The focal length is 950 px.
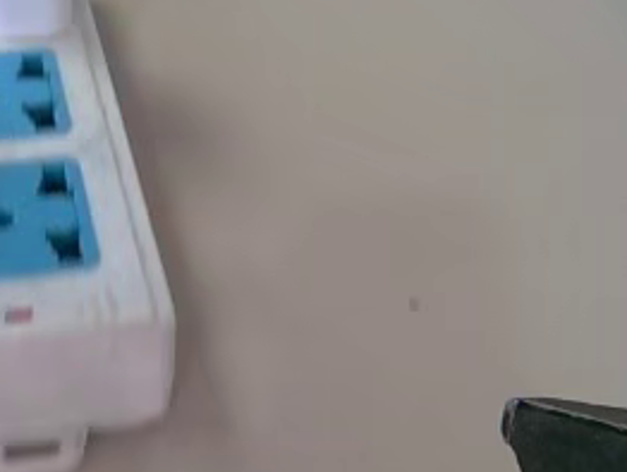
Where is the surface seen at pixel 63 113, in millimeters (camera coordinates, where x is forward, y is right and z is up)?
(211, -56, 28)

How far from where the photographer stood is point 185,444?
7.32 inches

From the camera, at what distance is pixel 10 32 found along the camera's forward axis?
0.23 m

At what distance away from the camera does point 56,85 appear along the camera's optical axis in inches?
8.56

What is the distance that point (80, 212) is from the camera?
188mm

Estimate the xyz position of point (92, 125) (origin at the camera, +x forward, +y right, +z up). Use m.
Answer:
(0.209, -0.049, 0.025)

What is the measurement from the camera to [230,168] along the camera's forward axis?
24.6 cm

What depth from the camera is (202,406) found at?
0.635ft

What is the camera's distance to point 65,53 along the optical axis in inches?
8.91

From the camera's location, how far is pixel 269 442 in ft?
0.62

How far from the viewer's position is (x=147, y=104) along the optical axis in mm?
260

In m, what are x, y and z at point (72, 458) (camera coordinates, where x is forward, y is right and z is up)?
(0.177, -0.047, -0.043)
